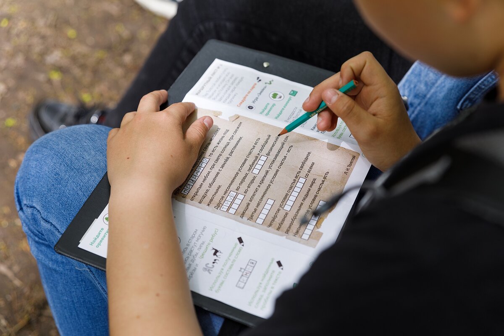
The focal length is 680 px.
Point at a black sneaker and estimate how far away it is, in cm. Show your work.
Position in the image: (61, 117)
Edge pixels: (29, 120), (106, 111)
Span in the image = √((106 − 29)² + (120 − 111)²) = 78 px
Real span ≈ 13.0 cm
Depth = focal length × real span / span in the image = 680 × 13.0 / 78 = 113.3 cm
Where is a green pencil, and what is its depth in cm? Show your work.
Position in the image: (315, 111)
Edge pixels: (278, 136), (355, 81)
Span in the image = √((355 − 278)² + (136 − 81)²) = 95 px
Real span ≈ 9.5 cm
Depth = focal length × real span / span in the image = 680 × 9.5 / 95 = 68.0 cm
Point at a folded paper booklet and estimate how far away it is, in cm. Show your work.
Position in the image: (256, 190)
Edge pixels: (221, 300), (288, 81)
Span in the image = √((288 − 221)² + (300 − 81)²) = 229 px
Real span ≈ 21.9 cm
Depth = focal length × real span / span in the image = 680 × 21.9 / 229 = 65.0 cm
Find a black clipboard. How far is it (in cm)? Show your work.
Position in the image: (177, 96)
Edge pixels: (103, 269), (262, 52)
Span in the image = √((262 − 103)² + (269 − 52)²) = 269 px
Real span ≈ 29.5 cm
Depth = focal length × real span / span in the image = 680 × 29.5 / 269 = 74.6 cm
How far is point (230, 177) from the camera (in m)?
0.658
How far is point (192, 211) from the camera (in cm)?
63.9
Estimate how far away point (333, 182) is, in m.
0.654
